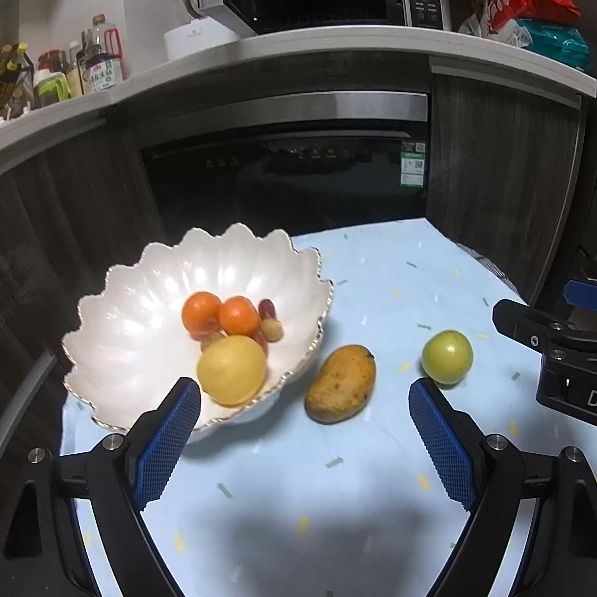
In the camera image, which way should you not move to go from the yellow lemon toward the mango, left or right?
left
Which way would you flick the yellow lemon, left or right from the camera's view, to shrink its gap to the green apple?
right
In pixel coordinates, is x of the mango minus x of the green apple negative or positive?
negative
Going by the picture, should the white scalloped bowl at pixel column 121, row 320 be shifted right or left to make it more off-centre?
left
